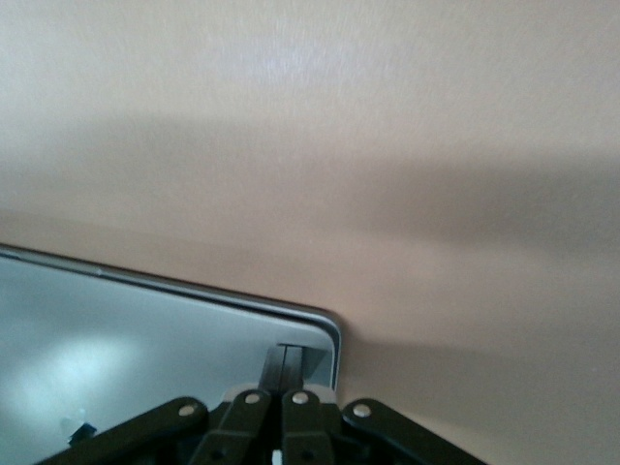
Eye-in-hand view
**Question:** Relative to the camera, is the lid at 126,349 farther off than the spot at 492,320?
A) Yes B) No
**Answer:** A

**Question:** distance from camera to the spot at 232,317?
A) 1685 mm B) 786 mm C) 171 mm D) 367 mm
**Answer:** C

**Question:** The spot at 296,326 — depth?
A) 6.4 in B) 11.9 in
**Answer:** A

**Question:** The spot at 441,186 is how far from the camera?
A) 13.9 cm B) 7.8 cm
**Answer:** A

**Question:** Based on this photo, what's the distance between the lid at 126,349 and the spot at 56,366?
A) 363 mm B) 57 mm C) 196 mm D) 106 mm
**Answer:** B

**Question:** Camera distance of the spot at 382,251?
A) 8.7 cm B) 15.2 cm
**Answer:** B

